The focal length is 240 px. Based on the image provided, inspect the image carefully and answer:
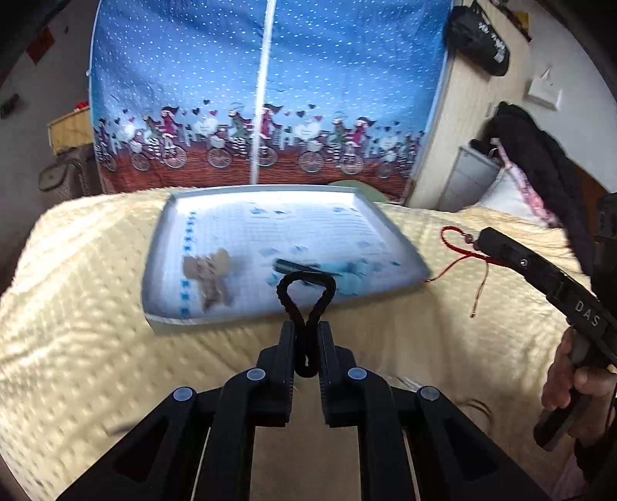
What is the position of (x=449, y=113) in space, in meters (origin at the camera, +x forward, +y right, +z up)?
(0.836, 0.727, 0.786)

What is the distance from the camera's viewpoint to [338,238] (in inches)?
14.22

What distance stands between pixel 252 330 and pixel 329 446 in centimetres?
13.5

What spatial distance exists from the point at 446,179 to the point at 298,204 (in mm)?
1140

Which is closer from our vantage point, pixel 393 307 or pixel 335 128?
pixel 393 307

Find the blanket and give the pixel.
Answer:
(77,328)

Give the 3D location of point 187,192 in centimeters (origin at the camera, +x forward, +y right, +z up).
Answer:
(34.7, -19.5, 12.8)

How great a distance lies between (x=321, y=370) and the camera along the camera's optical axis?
0.081 m

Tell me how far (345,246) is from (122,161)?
1.023 m

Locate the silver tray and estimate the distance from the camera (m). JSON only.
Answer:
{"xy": [390, 235], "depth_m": 0.372}

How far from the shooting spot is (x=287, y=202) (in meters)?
0.414

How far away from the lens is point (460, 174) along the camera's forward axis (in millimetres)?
1017

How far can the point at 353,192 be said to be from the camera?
1.465 ft

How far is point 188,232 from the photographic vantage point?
31.4 centimetres

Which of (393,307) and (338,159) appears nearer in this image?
(393,307)

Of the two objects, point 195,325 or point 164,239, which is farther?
point 164,239

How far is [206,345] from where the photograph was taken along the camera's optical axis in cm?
20.5

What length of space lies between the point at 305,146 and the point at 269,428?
90.1cm

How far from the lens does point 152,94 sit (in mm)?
559
